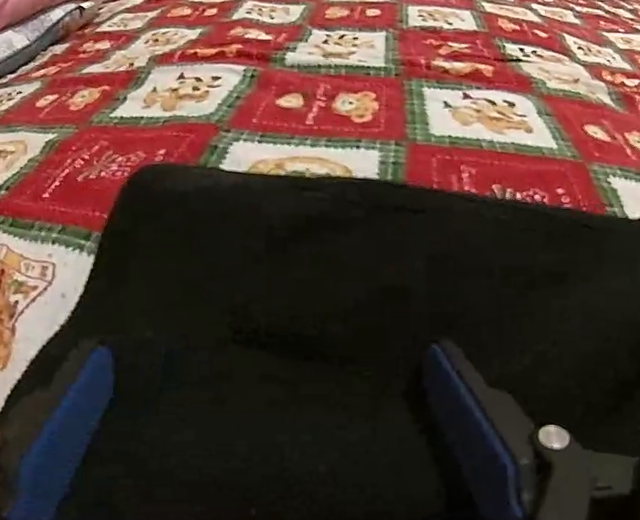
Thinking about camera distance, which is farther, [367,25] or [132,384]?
[367,25]

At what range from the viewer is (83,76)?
306 millimetres

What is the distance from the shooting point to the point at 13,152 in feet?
0.73

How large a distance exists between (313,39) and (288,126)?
187 millimetres

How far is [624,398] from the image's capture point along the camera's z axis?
0.335ft

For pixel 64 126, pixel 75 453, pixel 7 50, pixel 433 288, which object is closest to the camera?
pixel 75 453

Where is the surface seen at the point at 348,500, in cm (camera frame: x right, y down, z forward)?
(0.7, 5.2, 8.8)

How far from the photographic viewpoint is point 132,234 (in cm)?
13.0

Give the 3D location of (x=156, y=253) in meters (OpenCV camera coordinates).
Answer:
(-0.049, -0.002, 0.129)

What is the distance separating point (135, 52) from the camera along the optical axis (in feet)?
1.25

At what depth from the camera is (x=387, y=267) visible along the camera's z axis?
0.13 m

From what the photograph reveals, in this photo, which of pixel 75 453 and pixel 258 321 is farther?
pixel 258 321

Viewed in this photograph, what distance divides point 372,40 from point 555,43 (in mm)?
217

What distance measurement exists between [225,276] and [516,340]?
3.34 inches

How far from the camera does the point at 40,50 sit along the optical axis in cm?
43.1

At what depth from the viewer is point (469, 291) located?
0.403 ft

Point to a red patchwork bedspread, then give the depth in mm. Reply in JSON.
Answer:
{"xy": [336, 93], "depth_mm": 264}

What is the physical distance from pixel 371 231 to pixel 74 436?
9.6 cm
